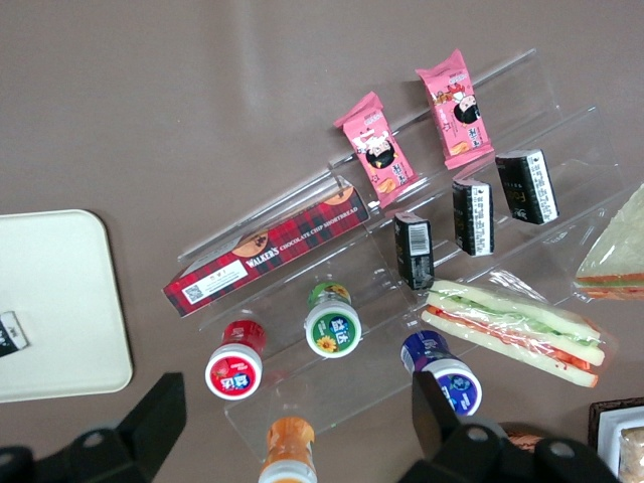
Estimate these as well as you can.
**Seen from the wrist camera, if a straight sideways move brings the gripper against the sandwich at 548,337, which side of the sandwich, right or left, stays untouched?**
Right

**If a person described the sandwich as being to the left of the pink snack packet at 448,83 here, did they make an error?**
Yes

